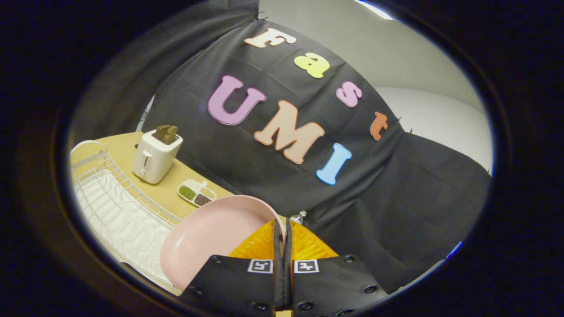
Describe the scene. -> A fisheye view shows a gripper with yellow fingers near a pink, rounded pan or bowl. A white toaster, a small divided dish and a white wire rack are on or beside a light wood-colored tabletop. Behind them, a black cloth displays colorful letters reading "Fast UMI".
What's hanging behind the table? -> A black cloth with colorful letters on it hangs behind the table.
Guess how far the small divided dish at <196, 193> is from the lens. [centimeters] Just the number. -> 52.4
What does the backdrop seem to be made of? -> Fabric
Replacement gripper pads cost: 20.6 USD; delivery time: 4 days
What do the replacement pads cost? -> 20.6 USD
